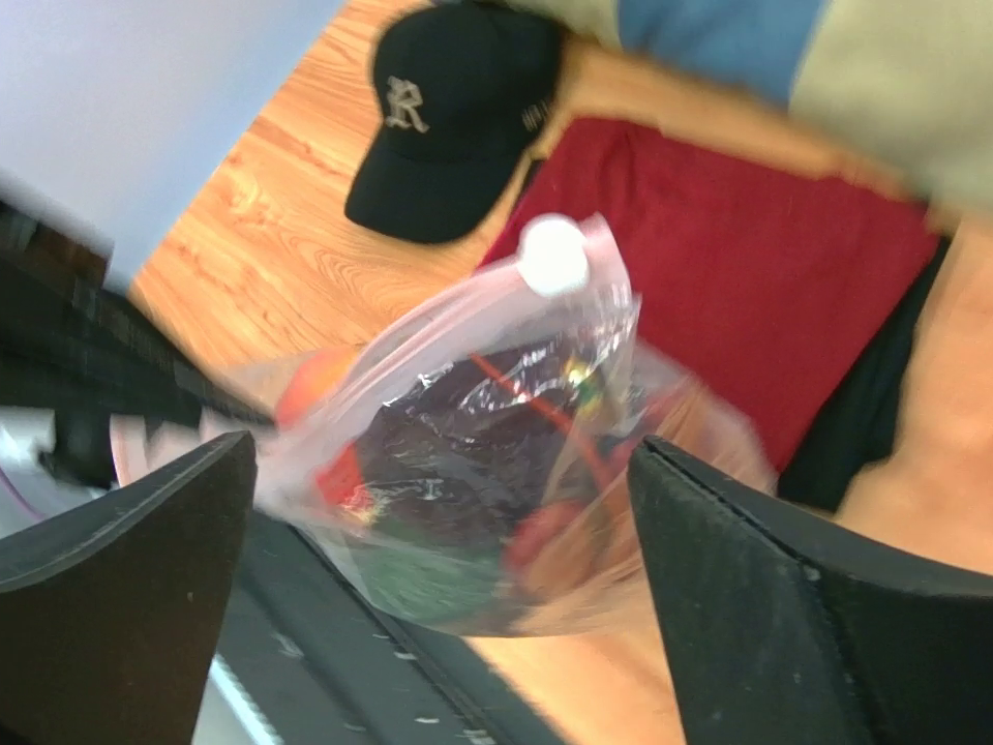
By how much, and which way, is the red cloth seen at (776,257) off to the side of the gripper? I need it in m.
Around 0.217 m right.
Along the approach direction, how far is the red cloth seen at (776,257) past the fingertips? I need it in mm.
Around 246 mm to go.
